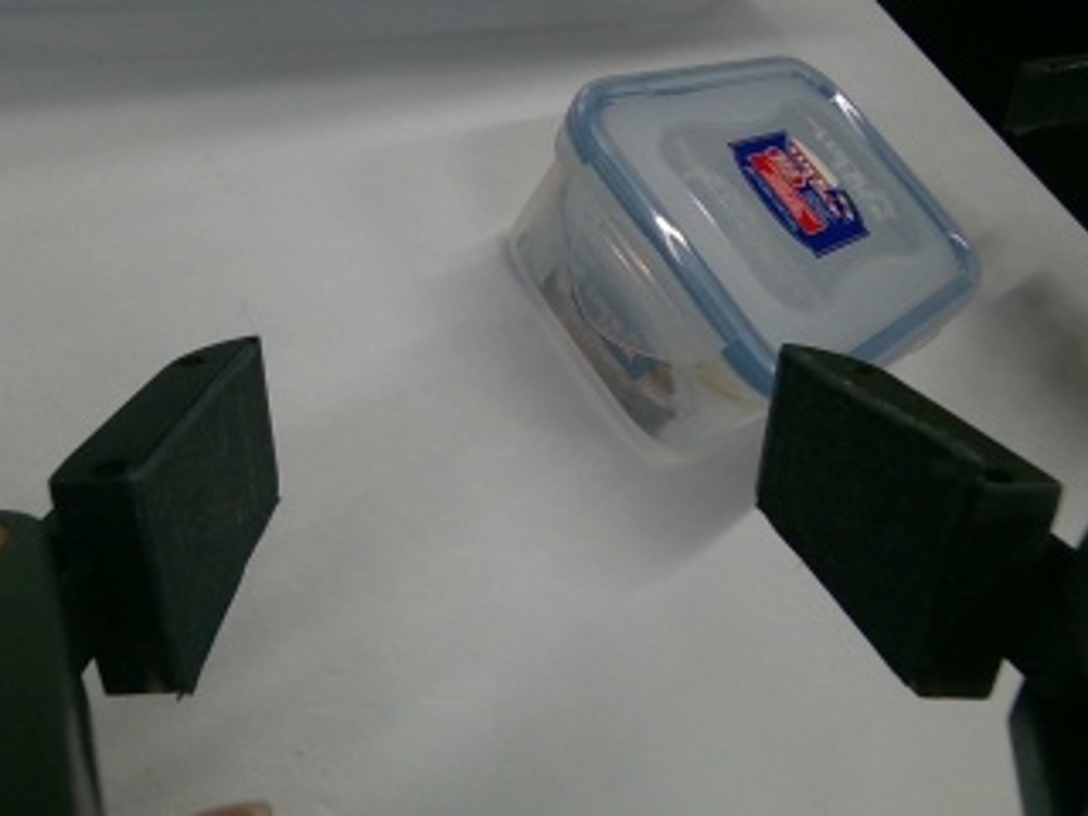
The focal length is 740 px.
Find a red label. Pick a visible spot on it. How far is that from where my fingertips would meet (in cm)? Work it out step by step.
Where the fingertips would meet: pixel (502, 376), depth ≈ 10.8 cm
Red label: pixel (800, 192), depth ≈ 18.9 cm
Forward = object depth - fingertip depth = 18.9 - 10.8 = 8.1 cm
Right of the fingertips ≈ 8.1 cm
Down from the fingertips ≈ -5.1 cm
Distance = sqrt(forward^2 + right^2 + down^2) = sqrt(8.1^2 + 8.1^2 + (-5.1)^2) = 12.5 cm
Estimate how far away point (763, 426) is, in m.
0.22
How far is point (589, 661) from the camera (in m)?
0.16
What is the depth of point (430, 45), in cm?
24.2
